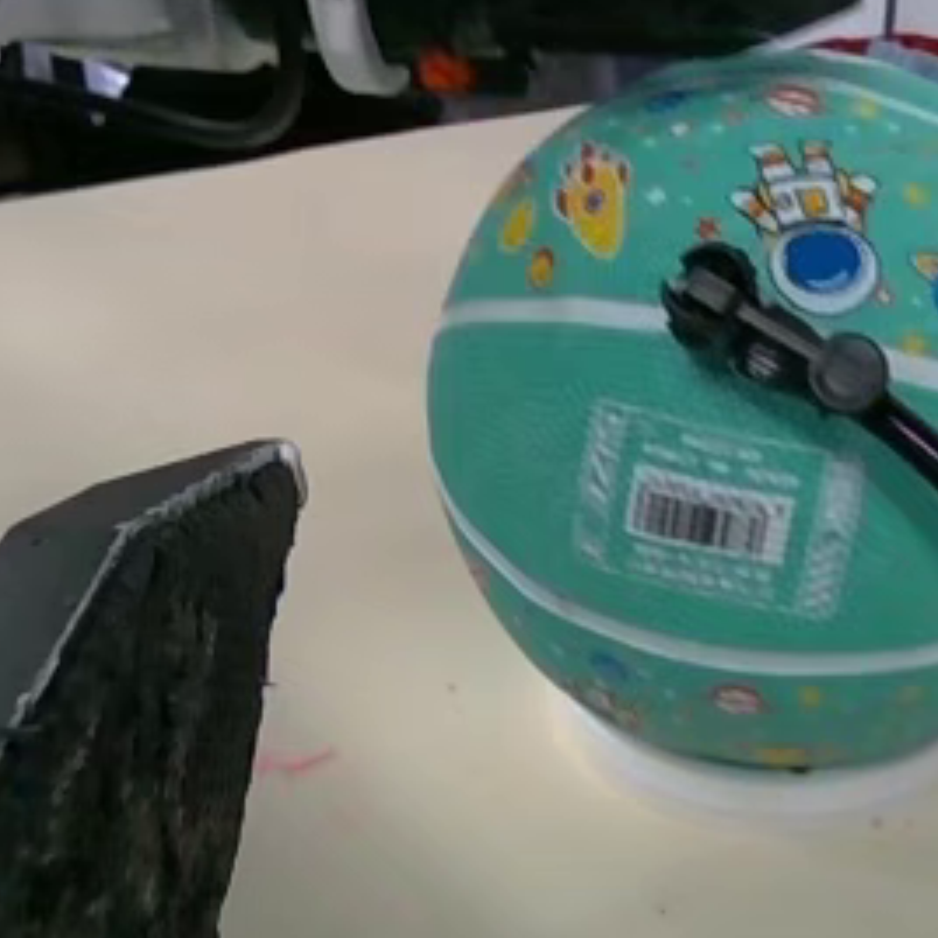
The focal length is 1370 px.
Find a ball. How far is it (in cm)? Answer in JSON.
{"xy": [719, 565], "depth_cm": 27.2}
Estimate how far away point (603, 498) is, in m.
0.28
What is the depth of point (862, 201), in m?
0.27
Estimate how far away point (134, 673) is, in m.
0.07
